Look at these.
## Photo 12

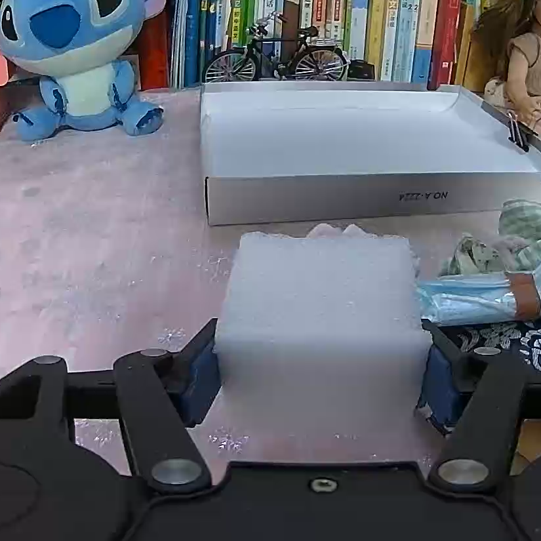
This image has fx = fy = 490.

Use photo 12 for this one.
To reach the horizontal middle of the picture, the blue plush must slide right.
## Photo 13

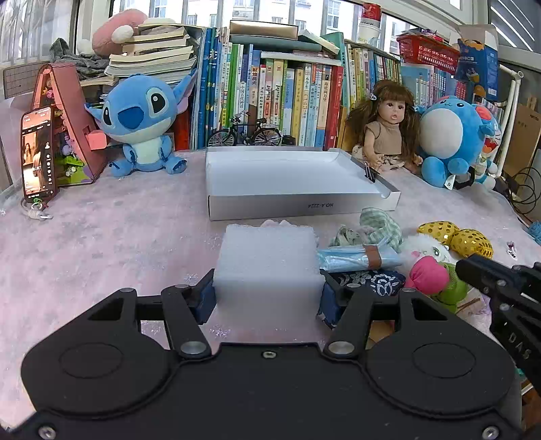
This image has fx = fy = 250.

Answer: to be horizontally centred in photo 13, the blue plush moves right.
